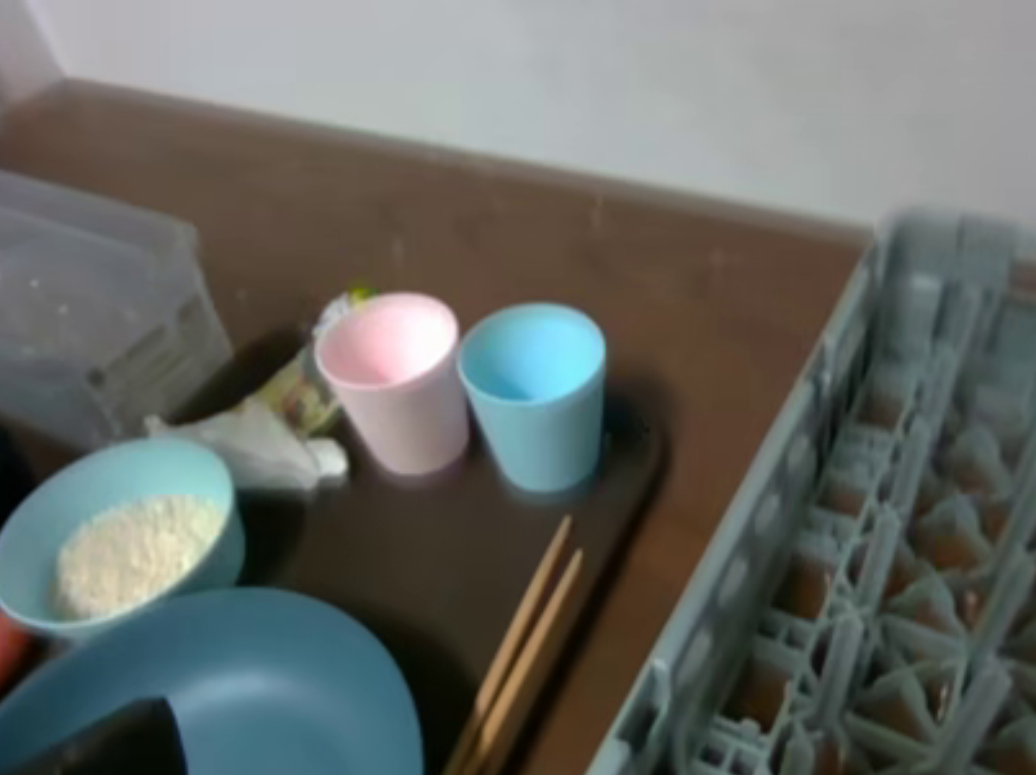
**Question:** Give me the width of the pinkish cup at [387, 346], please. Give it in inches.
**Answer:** I'd estimate 2.5 in.

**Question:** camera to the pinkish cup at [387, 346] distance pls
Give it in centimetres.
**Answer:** 47.1 cm or so.

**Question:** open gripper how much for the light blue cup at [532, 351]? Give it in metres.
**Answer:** Looks like 0.065 m.

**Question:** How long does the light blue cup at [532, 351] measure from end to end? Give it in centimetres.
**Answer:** It's about 10.1 cm long.

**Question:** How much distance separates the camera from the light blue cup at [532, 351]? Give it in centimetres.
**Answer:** 45.9 cm or so.

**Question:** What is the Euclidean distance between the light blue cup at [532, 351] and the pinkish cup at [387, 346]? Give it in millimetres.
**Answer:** Looks like 84 mm.

